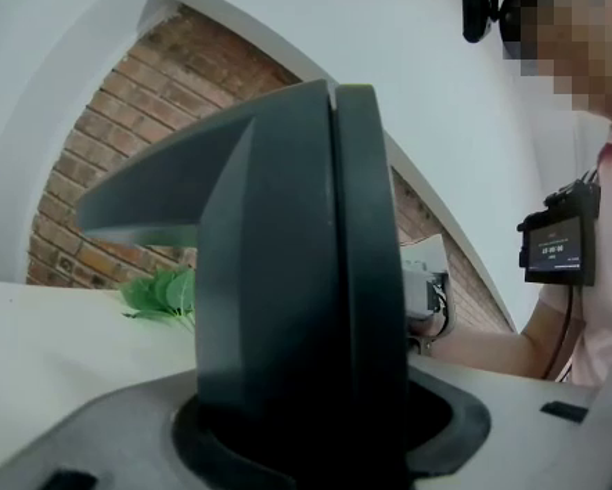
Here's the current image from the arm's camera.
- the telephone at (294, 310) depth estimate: 59 millimeters
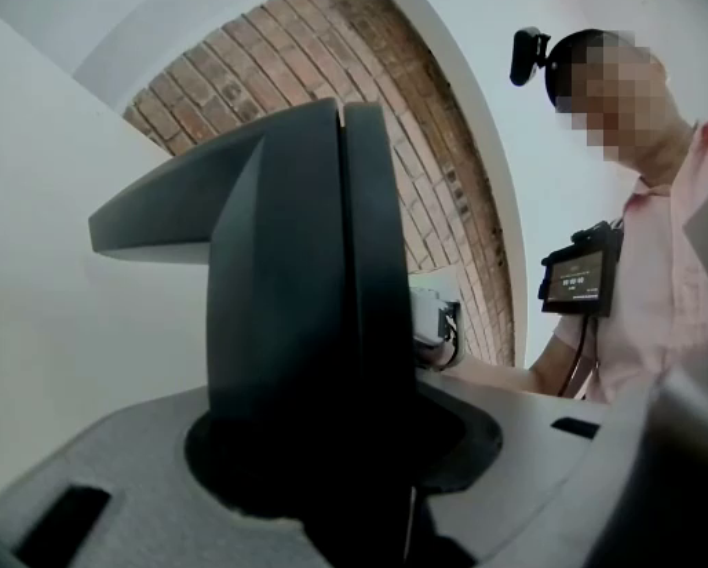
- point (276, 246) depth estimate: 82 millimeters
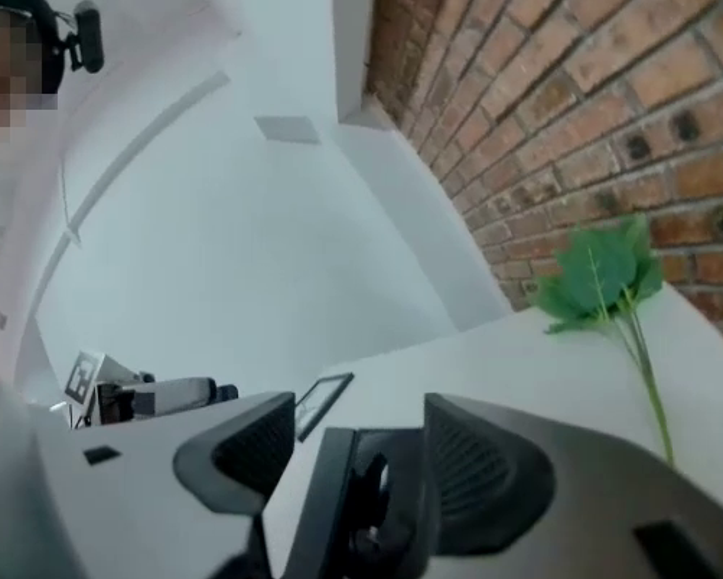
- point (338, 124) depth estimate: 626 millimeters
